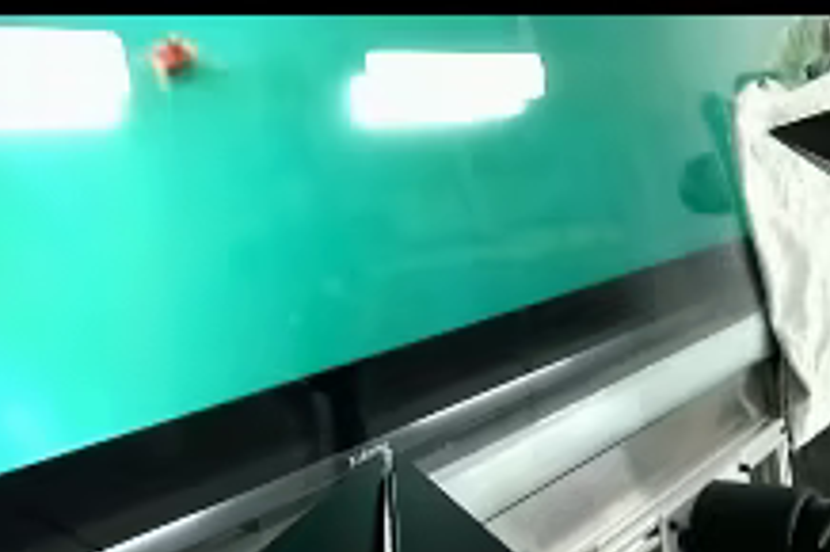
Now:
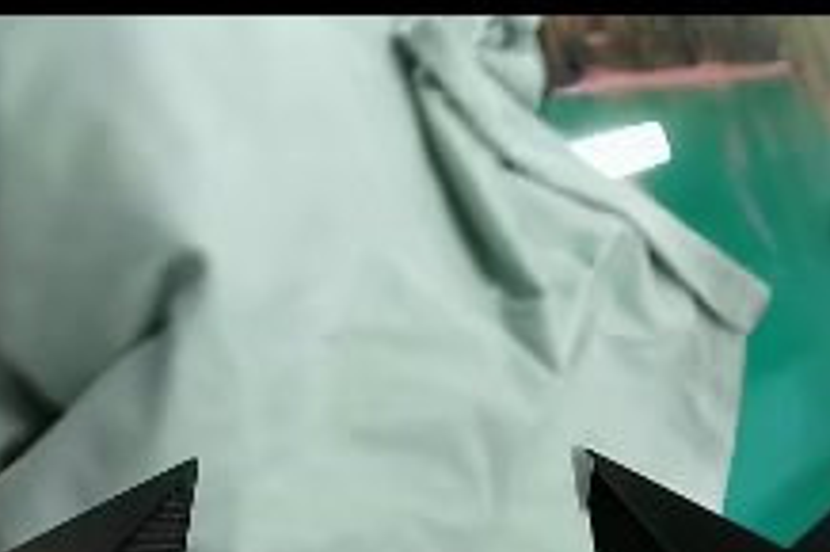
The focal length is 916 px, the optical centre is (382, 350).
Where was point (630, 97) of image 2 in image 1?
out of view
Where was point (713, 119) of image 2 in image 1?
out of view
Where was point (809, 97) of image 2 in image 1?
out of view
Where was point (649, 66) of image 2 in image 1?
out of view
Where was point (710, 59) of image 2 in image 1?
out of view
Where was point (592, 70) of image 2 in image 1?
out of view
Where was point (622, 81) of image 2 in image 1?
out of view
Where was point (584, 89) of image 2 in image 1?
out of view
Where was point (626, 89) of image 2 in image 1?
out of view
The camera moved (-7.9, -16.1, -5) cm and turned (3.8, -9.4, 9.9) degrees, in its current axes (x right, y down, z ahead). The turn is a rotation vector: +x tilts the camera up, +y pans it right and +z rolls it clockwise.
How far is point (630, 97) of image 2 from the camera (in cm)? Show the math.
Match in image 1: out of view, so can't triangulate
Depth by eye: about 63.6 cm
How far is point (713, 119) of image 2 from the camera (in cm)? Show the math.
Match in image 1: out of view, so can't triangulate
Depth by eye: about 69.0 cm
